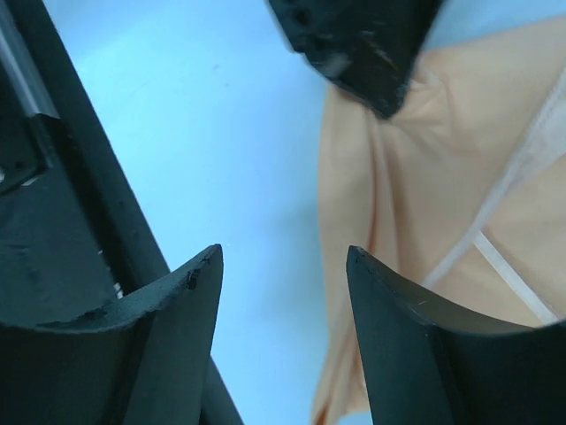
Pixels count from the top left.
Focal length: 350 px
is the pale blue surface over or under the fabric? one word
under

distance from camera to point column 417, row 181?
0.221 m

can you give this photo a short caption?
a close-up of black robot parts around a tan cloth with white stripes.

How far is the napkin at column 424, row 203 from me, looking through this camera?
0.220 m

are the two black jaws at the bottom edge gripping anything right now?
no, they're spread open and don't look to be gripping anything.

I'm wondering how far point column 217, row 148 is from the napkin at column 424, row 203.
0.145 m

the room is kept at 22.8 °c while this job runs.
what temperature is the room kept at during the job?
it's kept at 22.8 °c.

